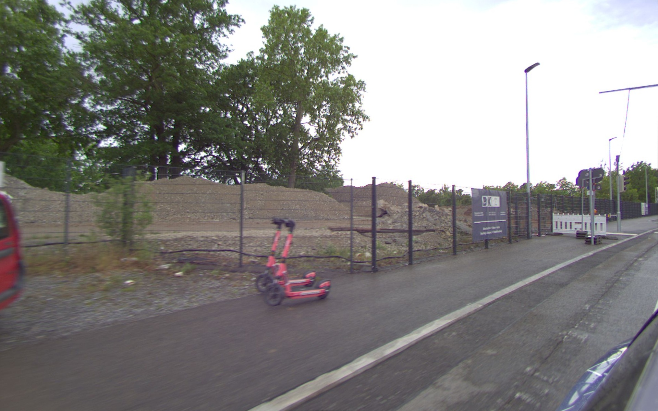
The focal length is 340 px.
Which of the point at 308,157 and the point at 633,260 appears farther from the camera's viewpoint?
the point at 308,157

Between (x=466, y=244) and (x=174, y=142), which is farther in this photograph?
(x=174, y=142)

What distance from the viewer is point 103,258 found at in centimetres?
677

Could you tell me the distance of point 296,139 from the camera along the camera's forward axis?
3650 centimetres

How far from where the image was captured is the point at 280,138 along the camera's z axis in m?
36.0

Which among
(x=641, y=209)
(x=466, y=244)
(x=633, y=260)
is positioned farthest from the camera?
(x=641, y=209)

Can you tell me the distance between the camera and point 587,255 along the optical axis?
392 inches

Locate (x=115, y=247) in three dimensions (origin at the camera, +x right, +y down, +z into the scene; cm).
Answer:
(-442, 92, 718)

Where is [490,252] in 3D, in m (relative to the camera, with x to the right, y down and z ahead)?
(5.24, 1.54, 10.76)

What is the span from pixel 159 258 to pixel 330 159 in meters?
33.7

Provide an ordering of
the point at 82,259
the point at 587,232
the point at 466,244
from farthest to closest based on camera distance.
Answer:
the point at 587,232, the point at 466,244, the point at 82,259

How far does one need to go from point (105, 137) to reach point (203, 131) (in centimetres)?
1546

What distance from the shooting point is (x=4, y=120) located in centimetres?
3509

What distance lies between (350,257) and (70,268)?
20.2 feet

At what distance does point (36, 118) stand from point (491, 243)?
4129cm

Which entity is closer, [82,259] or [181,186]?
[82,259]

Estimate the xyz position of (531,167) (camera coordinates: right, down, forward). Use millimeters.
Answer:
(9984, -1595, 16436)

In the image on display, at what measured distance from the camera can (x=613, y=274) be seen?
24.5 ft

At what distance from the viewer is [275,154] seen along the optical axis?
38.7 metres

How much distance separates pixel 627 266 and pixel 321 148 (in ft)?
101

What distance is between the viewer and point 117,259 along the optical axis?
6.95m

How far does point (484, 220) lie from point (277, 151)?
94.0 feet

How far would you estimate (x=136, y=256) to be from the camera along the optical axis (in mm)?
7098
